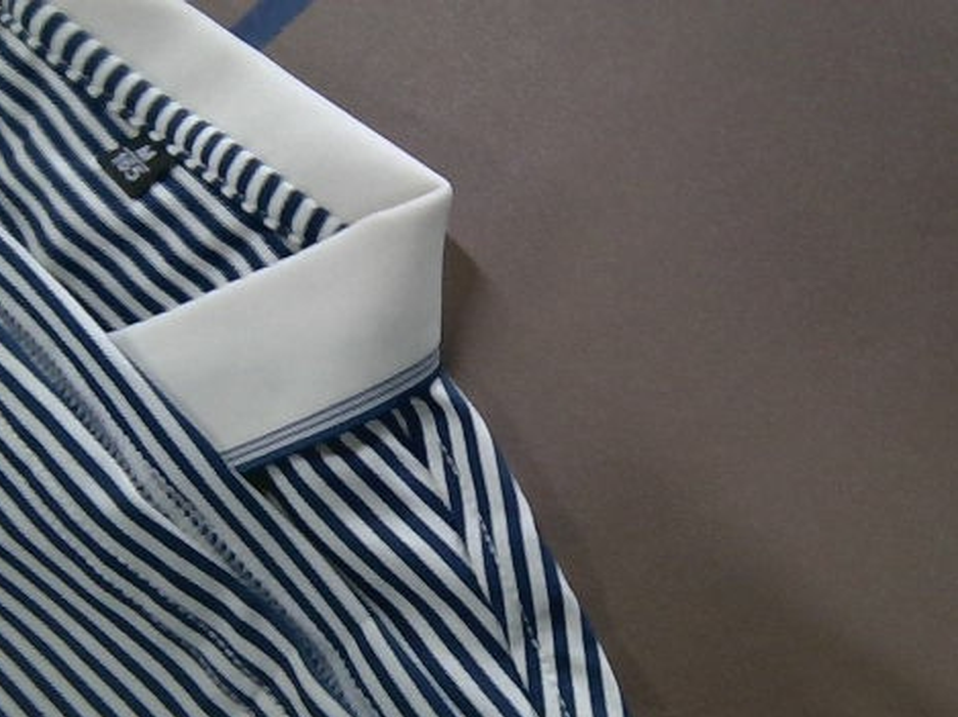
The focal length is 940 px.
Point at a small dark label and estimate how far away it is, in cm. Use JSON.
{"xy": [139, 162], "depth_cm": 21.9}
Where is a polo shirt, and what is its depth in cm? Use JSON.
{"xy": [227, 683], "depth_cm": 20.4}
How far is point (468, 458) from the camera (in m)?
0.20
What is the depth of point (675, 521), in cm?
19.7
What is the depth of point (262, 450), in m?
0.20
